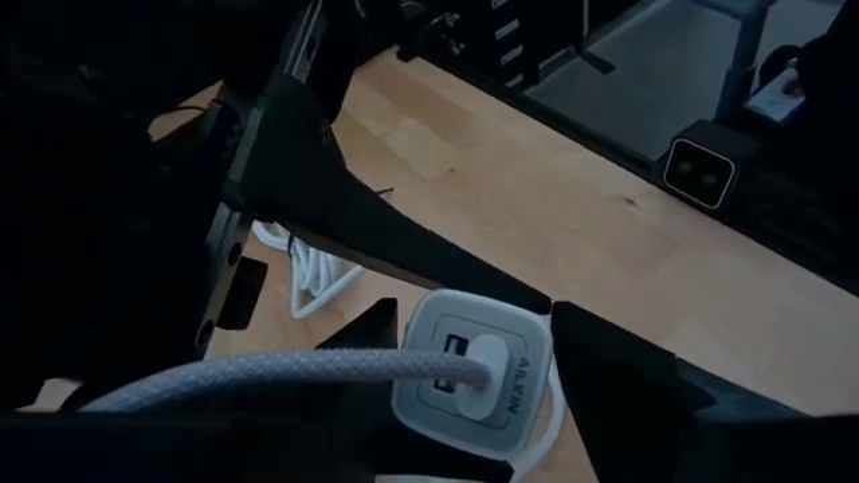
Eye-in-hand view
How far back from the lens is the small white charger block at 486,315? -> 8.7 cm
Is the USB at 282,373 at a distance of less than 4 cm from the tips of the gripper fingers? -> no
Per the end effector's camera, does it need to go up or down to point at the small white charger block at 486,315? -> up
